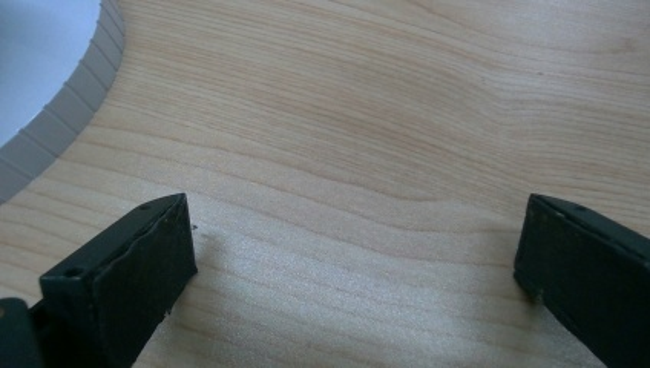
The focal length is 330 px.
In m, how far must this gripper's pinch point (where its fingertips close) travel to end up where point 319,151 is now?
0.020

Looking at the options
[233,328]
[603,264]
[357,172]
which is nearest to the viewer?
[603,264]

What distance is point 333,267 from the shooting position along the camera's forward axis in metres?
0.095

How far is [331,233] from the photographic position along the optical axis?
10.0 centimetres

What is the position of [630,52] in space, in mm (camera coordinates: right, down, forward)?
(123, -53, 134)

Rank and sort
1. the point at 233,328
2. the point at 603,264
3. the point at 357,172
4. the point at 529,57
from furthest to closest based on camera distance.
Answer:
the point at 529,57 > the point at 357,172 > the point at 233,328 > the point at 603,264

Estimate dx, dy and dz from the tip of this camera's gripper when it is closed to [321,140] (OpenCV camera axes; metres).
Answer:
(-0.010, -0.021, 0.003)

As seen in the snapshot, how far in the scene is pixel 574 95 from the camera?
124 mm

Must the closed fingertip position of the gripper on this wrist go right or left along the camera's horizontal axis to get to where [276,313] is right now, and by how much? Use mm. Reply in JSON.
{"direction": "left", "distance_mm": 22}

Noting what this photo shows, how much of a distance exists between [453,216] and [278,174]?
0.057 meters

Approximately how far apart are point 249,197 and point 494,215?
0.251 feet

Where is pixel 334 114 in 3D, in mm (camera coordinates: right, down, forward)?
(4, -25, 120)

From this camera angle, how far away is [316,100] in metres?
0.123

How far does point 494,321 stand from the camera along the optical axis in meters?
0.089

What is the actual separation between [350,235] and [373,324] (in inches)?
0.99

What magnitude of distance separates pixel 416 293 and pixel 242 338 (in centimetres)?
4.8

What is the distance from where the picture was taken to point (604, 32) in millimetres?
139

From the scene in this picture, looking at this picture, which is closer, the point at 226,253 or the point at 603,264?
the point at 603,264

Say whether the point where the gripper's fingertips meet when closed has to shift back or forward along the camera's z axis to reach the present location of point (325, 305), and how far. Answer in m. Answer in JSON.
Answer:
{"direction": "back", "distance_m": 0.022}

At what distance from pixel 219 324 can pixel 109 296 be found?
0.131 feet

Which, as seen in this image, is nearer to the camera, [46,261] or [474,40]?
[46,261]

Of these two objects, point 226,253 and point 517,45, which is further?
point 517,45

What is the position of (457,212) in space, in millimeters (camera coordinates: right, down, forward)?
(41, 9, 103)

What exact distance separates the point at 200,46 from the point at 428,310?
12.8 cm

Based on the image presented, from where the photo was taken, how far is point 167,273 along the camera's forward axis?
0.235ft

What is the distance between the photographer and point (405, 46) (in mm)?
135

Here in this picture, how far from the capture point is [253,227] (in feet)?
0.330
